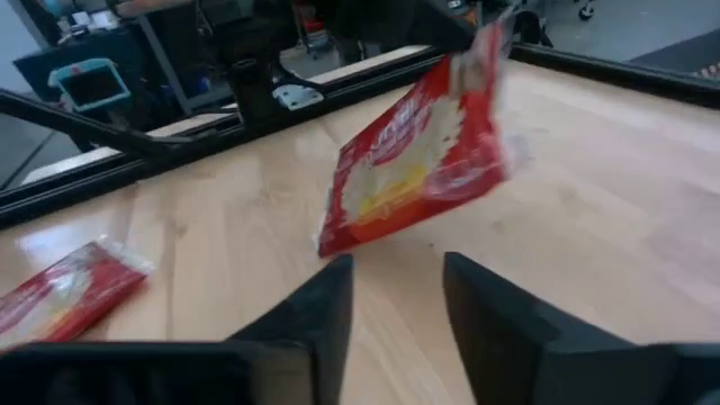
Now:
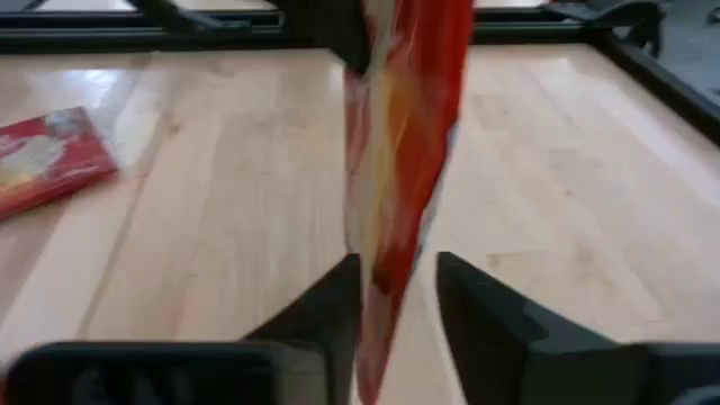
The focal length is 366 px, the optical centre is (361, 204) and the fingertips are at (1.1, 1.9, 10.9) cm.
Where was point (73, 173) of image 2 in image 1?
[106, 293]
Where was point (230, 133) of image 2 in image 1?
[231, 216]
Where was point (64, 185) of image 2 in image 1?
[101, 305]
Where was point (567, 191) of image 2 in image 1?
[531, 158]
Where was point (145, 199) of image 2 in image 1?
[178, 293]
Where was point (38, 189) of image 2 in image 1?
[78, 317]
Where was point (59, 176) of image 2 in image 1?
[93, 299]
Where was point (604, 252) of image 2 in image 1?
[581, 187]
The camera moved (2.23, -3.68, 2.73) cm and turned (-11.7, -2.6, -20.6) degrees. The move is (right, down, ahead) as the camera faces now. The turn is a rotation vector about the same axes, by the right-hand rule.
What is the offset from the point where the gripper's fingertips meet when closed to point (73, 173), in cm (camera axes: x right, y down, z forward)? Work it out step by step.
In image 1: (106, 293)
Lens distortion: small
Without the rotation = (106, 293) rotated by (11.7, 2.6, 20.6) degrees = (129, 128)
Shift in x = 129 − 73 = 56 px
Pixels from centre = 129 − 361 = -232 px
Depth = (focal length × move right − pixels from centre × move ahead) ÷ shift = (366 × 2.23 − (-232) × 2.73) ÷ 56 = (816.18 − (-633.36)) ÷ 56 = 1449.54 ÷ 56 = 25.9 cm
Right of the camera ≈ -20.6 cm
Down from the camera ≈ -2.2 cm
Offset = (right, down, depth) − fingertips = (-20.6, -2.2, 25.9) − (1.1, 1.9, 10.9) = (-21.7, -4.1, 15.0) cm
Would the fingertips close on that exact spot? no
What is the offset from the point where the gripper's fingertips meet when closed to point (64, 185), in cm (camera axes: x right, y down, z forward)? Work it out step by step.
In image 1: (101, 305)
Lens distortion: small
Without the rotation = (101, 305) rotated by (11.7, 2.6, 20.6) degrees = (122, 138)
Shift in x = 122 − 64 = 58 px
Pixels from centre = 122 − 361 = -239 px
Depth = (focal length × move right − pixels from centre × move ahead) ÷ shift = (366 × 2.23 − (-239) × 2.73) ÷ 58 = (816.18 − (-652.47)) ÷ 58 = 1468.65 ÷ 58 = 25.3 cm
Right of the camera ≈ -20.8 cm
Down from the camera ≈ -1.4 cm
Offset = (right, down, depth) − fingertips = (-20.8, -1.4, 25.3) − (1.1, 1.9, 10.9) = (-21.9, -3.3, 14.4) cm
Would the fingertips close on that exact spot? no
